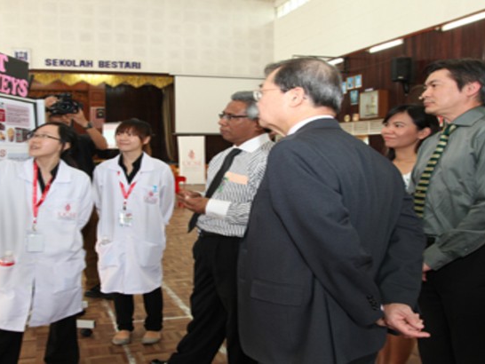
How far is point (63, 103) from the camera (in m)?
3.79
